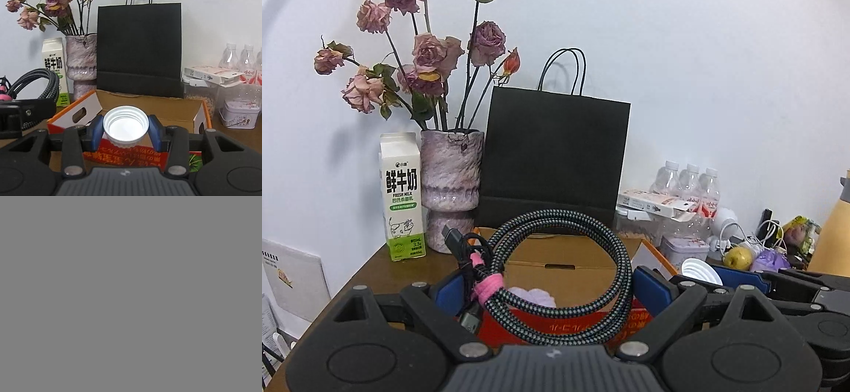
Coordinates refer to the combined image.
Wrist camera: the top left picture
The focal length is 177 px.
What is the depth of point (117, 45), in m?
0.503
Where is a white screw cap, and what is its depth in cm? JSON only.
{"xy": [125, 123], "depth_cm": 13.2}
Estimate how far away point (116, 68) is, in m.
0.519
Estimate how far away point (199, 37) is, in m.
0.519
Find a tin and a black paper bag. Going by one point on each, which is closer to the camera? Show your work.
Tin: at (241, 114), depth ~ 39.7 cm
Black paper bag: at (138, 51), depth ~ 48.4 cm
Comparison: 39.7 < 48.4
Answer: tin
